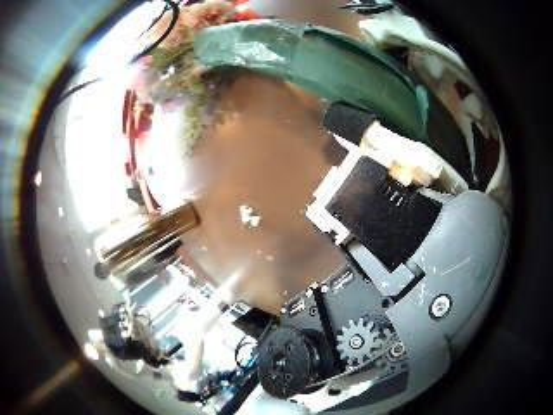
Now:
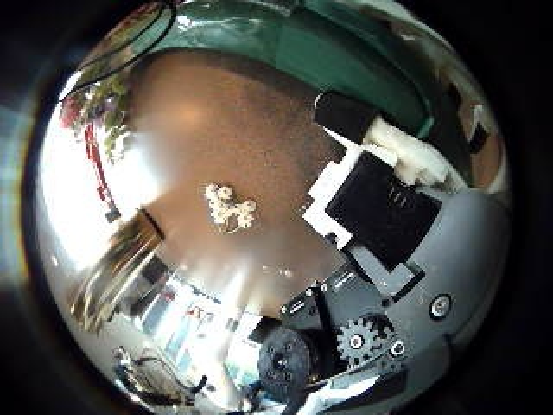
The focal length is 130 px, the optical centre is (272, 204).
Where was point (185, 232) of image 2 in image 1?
[220, 223]
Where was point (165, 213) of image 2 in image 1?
[210, 210]
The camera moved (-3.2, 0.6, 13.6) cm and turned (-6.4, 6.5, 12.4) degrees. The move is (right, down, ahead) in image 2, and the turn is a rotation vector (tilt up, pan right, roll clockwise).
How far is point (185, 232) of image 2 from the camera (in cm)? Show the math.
Same point in image 1: (220, 223)
Lens distortion: too large to triangulate
Depth ≈ 15.7 cm
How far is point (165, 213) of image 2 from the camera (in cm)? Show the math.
Same point in image 1: (210, 210)
Lens distortion: too large to triangulate
Depth ≈ 15.1 cm
